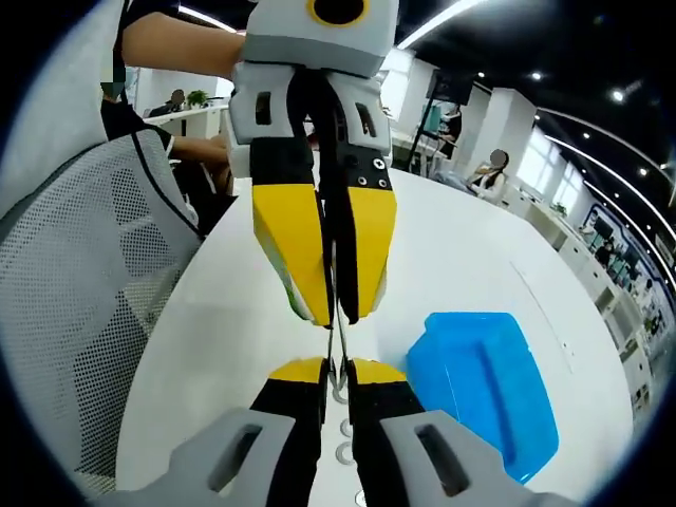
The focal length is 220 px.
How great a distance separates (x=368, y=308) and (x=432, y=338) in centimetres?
10.4

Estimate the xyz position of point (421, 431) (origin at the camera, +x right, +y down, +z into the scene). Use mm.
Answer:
(25, 53, 50)

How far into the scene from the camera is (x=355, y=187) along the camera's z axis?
80 millimetres

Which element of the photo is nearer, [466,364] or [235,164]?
[235,164]

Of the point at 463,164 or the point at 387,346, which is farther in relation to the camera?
the point at 463,164

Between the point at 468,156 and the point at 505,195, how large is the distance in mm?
1387

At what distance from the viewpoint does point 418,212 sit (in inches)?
18.00

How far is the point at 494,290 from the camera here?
0.983ft

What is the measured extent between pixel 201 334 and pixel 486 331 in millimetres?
272

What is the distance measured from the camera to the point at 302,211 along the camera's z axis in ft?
0.23

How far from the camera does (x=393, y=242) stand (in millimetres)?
333

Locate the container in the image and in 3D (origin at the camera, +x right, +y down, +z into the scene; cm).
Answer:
(482, 391), at (14.1, 13.2, 16.0)

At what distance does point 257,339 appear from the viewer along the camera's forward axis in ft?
0.55

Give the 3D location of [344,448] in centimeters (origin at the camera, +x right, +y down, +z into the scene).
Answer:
(0.3, 13.2, 11.4)

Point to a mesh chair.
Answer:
(90,254)

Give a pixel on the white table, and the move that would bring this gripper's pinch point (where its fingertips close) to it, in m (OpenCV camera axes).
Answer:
(211,327), offset (-0.114, -0.003, 0.036)

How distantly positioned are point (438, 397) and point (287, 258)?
5.58 inches

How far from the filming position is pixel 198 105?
7.746 ft

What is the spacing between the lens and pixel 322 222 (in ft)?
0.24

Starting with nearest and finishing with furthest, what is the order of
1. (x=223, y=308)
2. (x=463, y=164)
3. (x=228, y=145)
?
(x=228, y=145) < (x=223, y=308) < (x=463, y=164)
